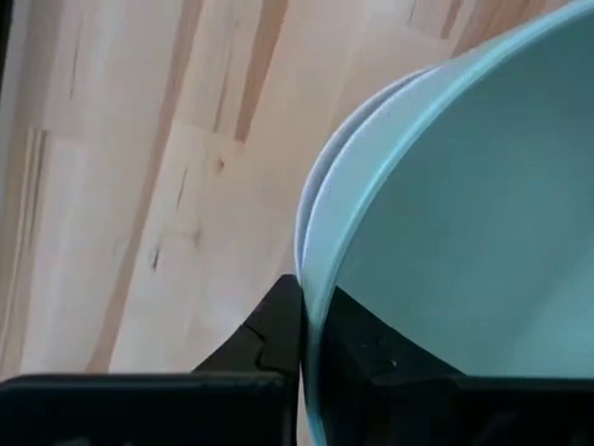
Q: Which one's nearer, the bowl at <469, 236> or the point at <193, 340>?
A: bowl at <469, 236>
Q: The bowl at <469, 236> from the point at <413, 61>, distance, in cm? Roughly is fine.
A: 14
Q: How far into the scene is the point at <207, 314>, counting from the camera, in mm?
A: 254
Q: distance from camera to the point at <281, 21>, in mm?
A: 213
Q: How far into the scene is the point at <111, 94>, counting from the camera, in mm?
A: 214
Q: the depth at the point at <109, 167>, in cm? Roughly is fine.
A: 22
